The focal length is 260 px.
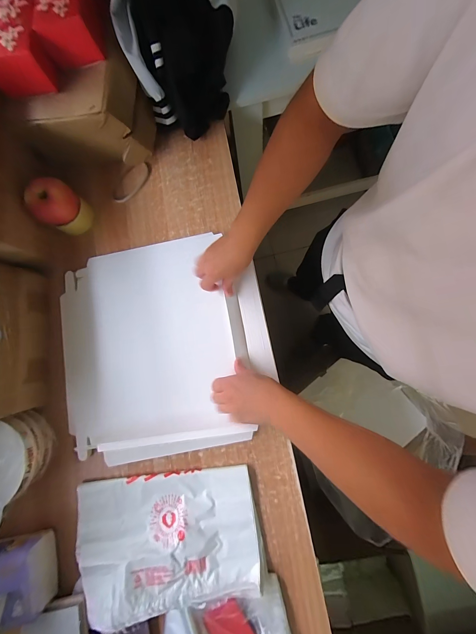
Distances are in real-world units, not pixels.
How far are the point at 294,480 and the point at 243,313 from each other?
0.994 ft

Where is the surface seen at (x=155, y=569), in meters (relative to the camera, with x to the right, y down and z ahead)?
(-0.130, 0.396, 0.458)

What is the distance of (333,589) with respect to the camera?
949 millimetres

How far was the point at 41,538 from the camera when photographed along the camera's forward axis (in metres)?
0.465

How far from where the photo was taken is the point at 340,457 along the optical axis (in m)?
0.290

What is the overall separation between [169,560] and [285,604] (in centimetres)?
19.6

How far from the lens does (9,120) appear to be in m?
0.414

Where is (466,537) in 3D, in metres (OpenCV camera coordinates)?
(0.160, 0.151, 0.194)

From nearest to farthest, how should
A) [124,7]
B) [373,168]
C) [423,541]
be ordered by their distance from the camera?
[423,541], [124,7], [373,168]

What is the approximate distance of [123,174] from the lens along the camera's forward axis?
52.4 centimetres

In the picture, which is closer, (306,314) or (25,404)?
(25,404)

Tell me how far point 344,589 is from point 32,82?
1576 millimetres

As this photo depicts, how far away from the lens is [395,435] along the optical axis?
752mm

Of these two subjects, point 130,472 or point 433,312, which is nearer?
point 433,312

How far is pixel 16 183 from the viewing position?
43.1 centimetres

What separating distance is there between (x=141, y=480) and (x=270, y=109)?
851 millimetres

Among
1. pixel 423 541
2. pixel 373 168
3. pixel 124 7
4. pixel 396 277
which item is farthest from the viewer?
pixel 373 168

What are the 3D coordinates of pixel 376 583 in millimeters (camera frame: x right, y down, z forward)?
(488, 914, 993)

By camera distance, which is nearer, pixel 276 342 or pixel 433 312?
pixel 433 312

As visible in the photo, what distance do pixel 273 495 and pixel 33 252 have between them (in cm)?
60.8

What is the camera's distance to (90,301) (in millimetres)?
520

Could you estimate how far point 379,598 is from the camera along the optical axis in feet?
3.096

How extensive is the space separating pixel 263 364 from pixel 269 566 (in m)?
0.323
